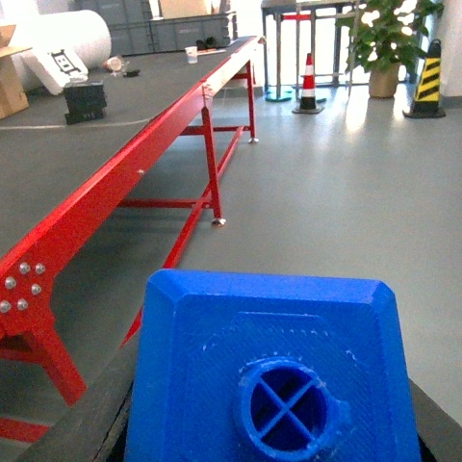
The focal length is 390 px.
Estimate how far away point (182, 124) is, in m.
1.557
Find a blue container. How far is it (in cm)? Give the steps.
Location: (263, 368)
Edge pixels: (138, 366), (404, 366)
Apparent span = 404 − 138 = 266 px
True span ≈ 4.5 cm
Depth = focal length × true span ÷ apparent span = 390 × 4.5 ÷ 266 = 6.6 cm
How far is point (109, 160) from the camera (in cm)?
104.9
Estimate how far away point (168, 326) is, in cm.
6.4
